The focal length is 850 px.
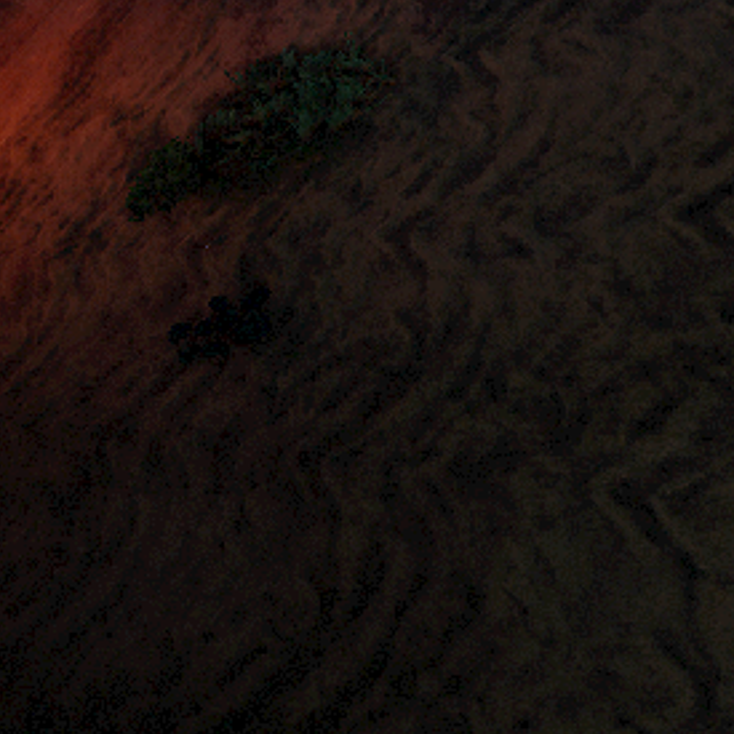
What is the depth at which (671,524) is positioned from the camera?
3277 mm

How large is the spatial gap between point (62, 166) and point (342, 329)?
3.52 meters

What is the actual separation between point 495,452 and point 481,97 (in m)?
2.35

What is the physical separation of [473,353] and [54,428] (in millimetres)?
2493

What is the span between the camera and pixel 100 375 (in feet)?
16.5

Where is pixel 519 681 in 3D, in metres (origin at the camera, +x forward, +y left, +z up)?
(3.11, -0.53, -1.14)

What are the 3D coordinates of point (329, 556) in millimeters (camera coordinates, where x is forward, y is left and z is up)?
(3718, 177, -838)

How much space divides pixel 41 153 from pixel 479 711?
19.5ft

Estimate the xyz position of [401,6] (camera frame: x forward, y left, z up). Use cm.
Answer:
(609, -16, 234)

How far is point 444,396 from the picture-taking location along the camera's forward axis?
4029 millimetres

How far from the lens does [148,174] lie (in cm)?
597

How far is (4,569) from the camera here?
433 cm

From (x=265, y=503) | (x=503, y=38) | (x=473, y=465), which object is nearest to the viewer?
(x=473, y=465)

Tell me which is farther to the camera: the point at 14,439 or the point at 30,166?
the point at 30,166

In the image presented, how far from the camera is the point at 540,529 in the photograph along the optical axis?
136 inches

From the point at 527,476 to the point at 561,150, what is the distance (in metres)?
1.89

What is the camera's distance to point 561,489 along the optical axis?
354cm

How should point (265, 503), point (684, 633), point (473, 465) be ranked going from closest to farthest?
point (684, 633) < point (473, 465) < point (265, 503)

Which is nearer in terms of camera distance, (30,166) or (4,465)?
(4,465)

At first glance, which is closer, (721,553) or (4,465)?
(721,553)

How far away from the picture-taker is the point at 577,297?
13.4 feet

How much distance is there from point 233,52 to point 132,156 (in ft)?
3.66

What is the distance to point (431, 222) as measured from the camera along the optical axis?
15.5ft
